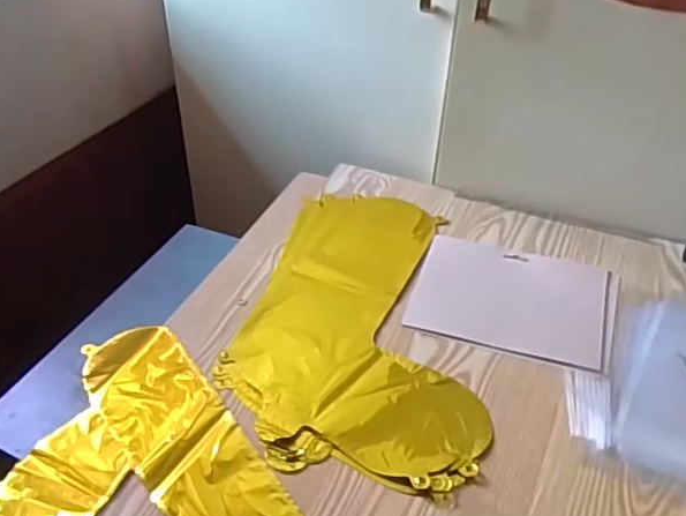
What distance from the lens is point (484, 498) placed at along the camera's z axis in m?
0.550

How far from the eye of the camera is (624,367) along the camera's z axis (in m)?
0.676

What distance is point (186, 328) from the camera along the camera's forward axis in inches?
27.54

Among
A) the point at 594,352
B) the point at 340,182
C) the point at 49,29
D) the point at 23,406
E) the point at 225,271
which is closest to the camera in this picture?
the point at 23,406

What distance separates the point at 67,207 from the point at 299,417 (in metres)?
0.780

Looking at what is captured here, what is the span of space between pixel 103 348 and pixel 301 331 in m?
0.221

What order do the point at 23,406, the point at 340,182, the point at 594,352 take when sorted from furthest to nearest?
1. the point at 340,182
2. the point at 594,352
3. the point at 23,406

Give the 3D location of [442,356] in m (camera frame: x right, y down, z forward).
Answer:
(0.097, 0.102, 0.679)

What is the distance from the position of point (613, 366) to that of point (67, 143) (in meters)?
0.940

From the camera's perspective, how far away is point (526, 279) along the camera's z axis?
0.780m

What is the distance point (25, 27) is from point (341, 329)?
0.739m

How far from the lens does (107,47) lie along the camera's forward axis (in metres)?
1.151

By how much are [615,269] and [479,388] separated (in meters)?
0.255

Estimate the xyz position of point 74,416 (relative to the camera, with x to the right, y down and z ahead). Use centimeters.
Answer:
(-25.9, 15.3, 58.4)

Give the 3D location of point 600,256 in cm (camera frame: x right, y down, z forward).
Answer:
(29.2, 0.3, 82.0)

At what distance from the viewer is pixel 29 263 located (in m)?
1.109

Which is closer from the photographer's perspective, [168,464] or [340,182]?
[168,464]

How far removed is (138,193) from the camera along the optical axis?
1290 mm

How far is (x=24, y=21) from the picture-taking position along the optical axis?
1.000 meters

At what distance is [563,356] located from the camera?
27.07 inches

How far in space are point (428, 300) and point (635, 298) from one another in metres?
0.218

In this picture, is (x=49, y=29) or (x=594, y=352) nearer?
(x=594, y=352)

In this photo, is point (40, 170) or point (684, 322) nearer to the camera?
point (684, 322)
